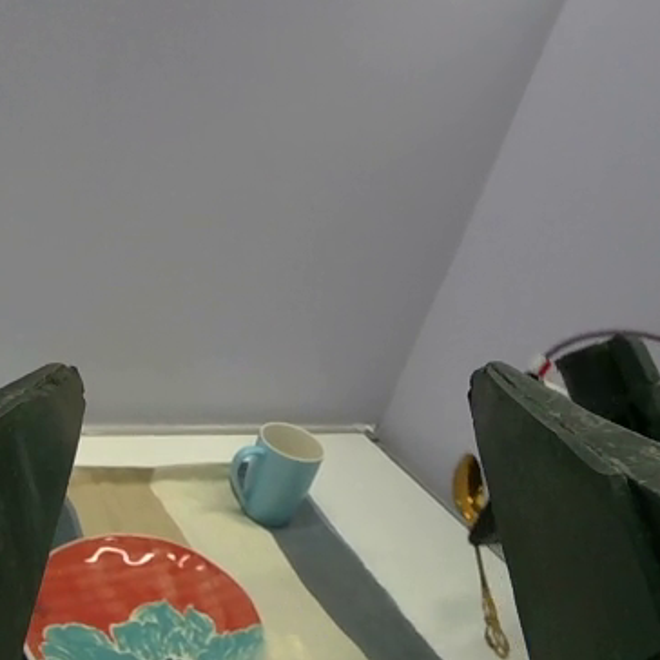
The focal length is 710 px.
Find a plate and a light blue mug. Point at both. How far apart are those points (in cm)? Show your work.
Plate: at (144, 631), depth ≈ 61.3 cm
Light blue mug: at (272, 472), depth ≈ 81.7 cm
Offset across the image ≈ 13.6 cm
Depth offset = 81.7 - 61.3 = 20.4 cm
Straight-line distance = √(offset across the image² + depth offset²) = √(13.6² + 20.4²) = 24.5 cm
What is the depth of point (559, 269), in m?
1.014
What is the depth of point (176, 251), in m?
0.884
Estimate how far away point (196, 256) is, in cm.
90.3
